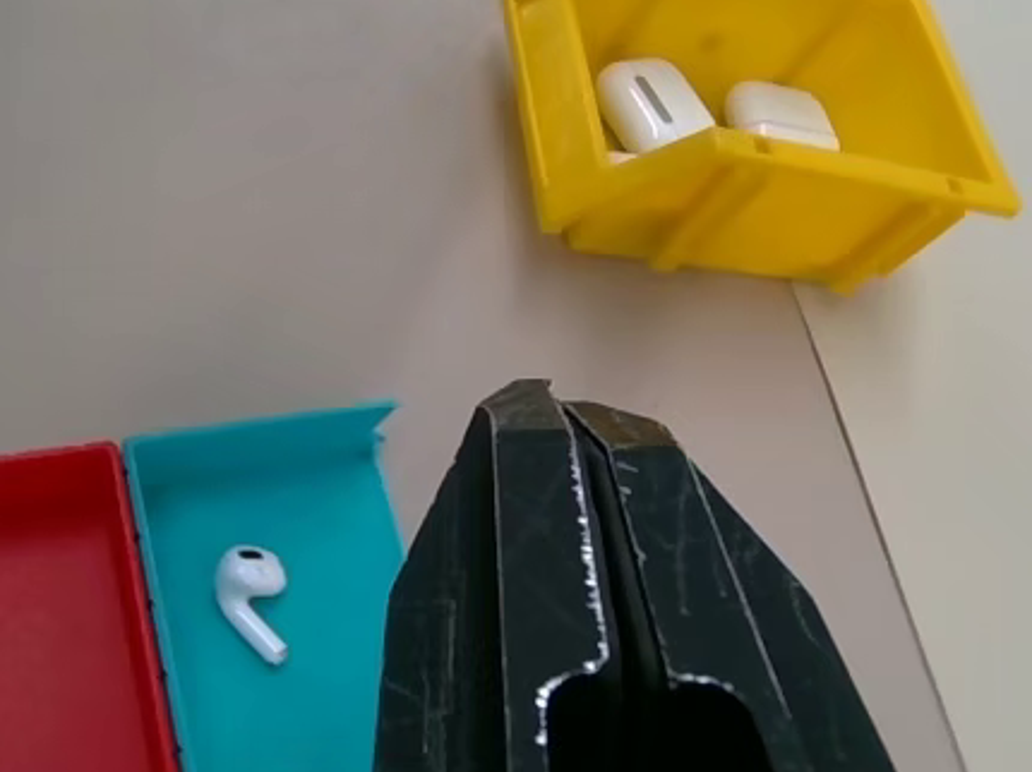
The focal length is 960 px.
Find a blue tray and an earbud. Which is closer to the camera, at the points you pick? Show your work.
Blue tray: at (289, 483), depth ≈ 26.0 cm
Earbud: at (250, 571), depth ≈ 23.5 cm
Depths: 23.5 < 26.0
Closer to the camera: earbud
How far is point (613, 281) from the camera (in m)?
0.347
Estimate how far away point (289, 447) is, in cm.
25.3
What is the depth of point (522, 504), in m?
0.068
